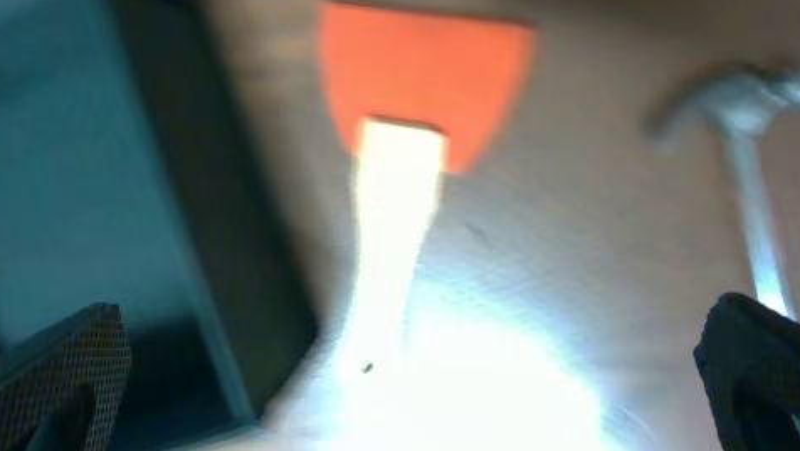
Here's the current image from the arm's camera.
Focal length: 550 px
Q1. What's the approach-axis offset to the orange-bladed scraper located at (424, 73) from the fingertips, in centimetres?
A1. 17.7 centimetres.

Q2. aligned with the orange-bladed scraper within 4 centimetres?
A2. Yep.

